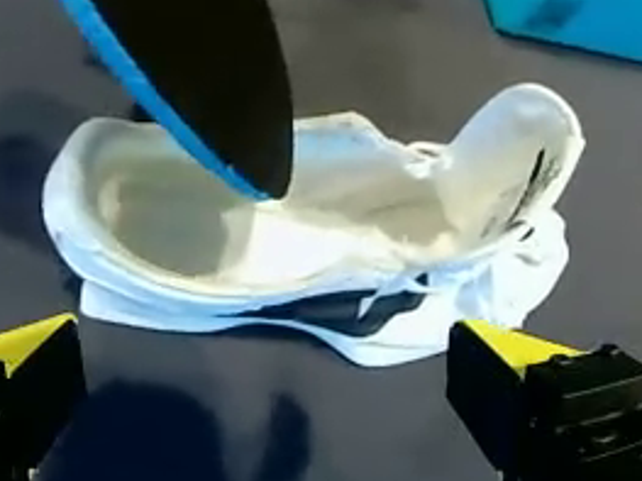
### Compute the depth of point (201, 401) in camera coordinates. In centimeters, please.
26.2

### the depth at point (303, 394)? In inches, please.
11.0

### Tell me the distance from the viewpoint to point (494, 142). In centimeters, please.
18.6

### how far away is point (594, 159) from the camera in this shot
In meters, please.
0.393

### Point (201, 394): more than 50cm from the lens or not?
no

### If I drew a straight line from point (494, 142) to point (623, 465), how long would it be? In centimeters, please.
14.7

